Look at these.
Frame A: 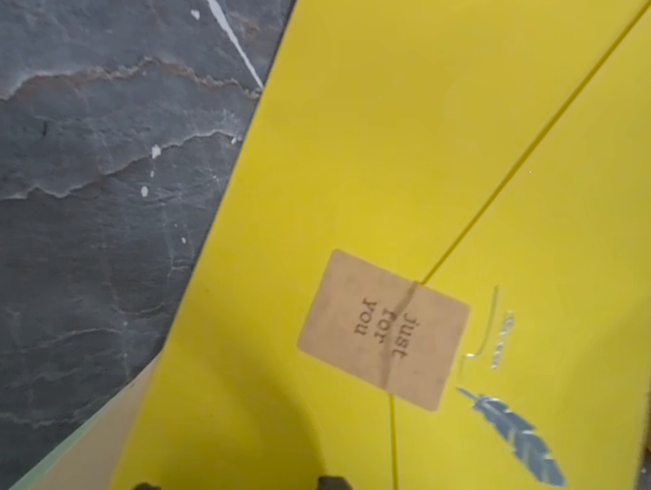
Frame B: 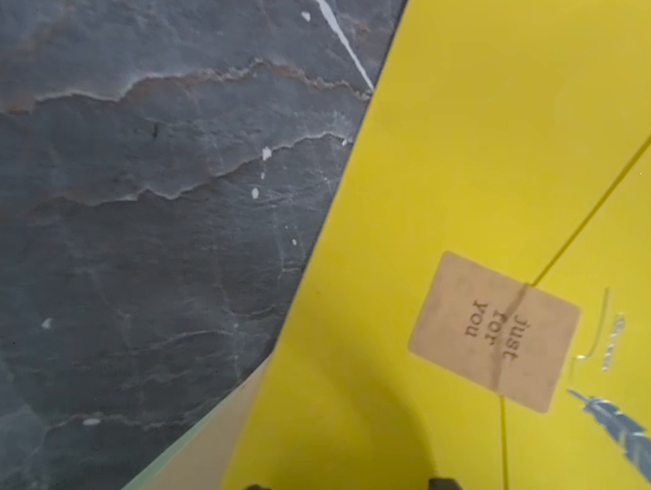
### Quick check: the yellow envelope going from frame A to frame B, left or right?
Right

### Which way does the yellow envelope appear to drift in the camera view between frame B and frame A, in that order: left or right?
Left

